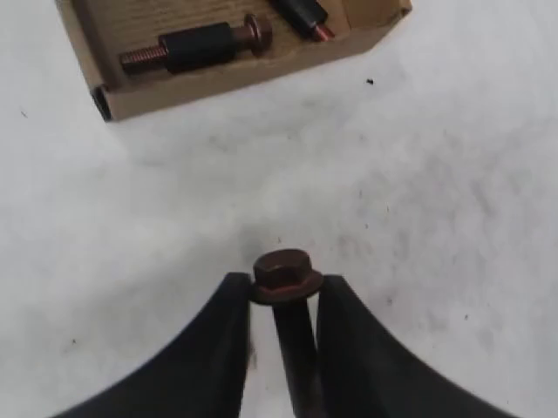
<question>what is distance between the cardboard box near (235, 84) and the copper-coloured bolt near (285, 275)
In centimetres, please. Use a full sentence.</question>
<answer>The cardboard box near (235, 84) and the copper-coloured bolt near (285, 275) are 12.4 centimetres apart.</answer>
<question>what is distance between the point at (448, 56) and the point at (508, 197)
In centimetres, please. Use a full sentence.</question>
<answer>The point at (448, 56) and the point at (508, 197) are 9.0 centimetres apart.</answer>
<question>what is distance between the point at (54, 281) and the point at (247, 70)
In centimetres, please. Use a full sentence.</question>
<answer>The point at (54, 281) and the point at (247, 70) are 12.2 centimetres apart.</answer>
